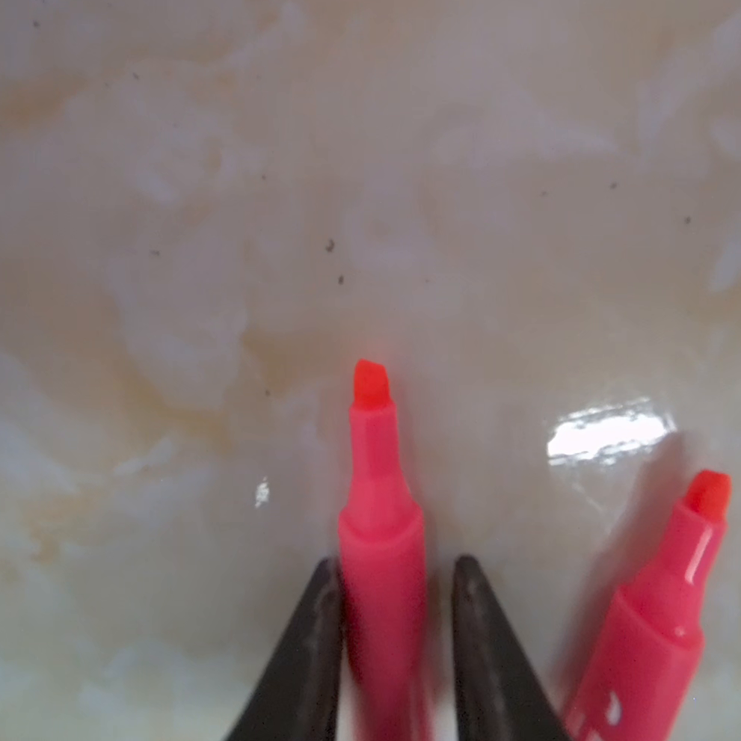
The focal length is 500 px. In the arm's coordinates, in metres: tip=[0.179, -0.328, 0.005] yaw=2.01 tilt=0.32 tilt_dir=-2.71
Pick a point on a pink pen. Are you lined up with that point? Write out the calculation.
Pink pen: pixel (633, 685)
Spot straight below the gripper: (396, 582)
Error right in the image ≈ 0.041 m
Error up in the image ≈ -0.010 m
Image right, in the arm's axes = (cos(yaw), sin(yaw)) = (cos(2.01), sin(2.01)) = (-0.425, 0.905)
Image up, in the arm's axes = (-sin(yaw), cos(yaw)) = (-0.905, -0.425)
Move = error right · image right + error up · image up = 0.041 · (-0.425, 0.905) + (-0.010) · (-0.905, -0.425) = (-0.008, 0.041) m
Target = tip + move = (0.179, -0.328) + (-0.008, 0.041) = (0.171, -0.287) m
Distance to move = √((-0.008)² + 0.041²) = 0.042 m
Lined up (within 0.02 m)? 0.042 ≥ 0.02, so no
